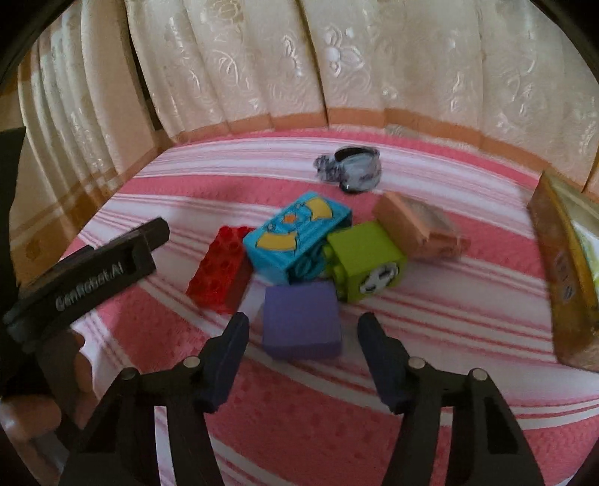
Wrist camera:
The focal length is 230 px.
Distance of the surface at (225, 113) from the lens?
35.4cm
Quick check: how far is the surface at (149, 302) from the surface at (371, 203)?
21.0cm
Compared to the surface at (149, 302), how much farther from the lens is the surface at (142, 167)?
24.6cm
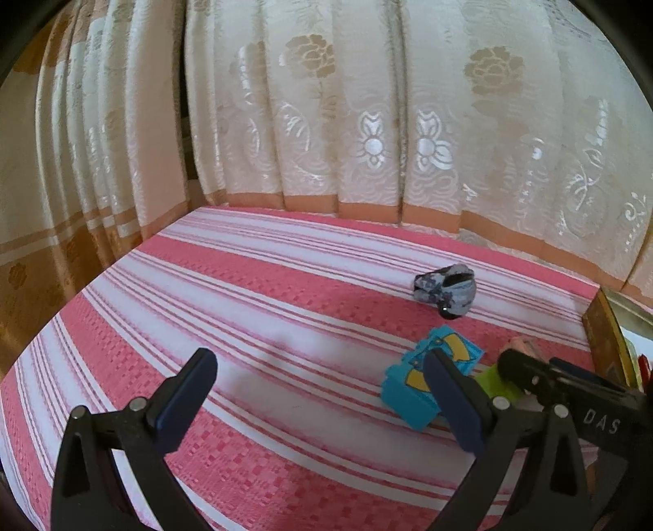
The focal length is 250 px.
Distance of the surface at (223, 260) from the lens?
29.4cm
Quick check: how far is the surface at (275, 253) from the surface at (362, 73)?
25.8cm
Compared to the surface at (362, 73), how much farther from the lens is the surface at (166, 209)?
16.7cm
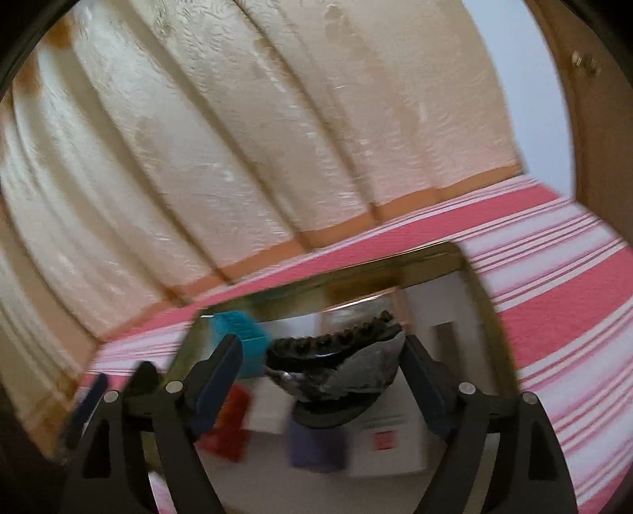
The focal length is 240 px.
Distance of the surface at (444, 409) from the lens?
6.2cm
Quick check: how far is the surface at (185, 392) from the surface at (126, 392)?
6.0cm
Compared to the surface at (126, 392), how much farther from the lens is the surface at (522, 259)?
8.9cm
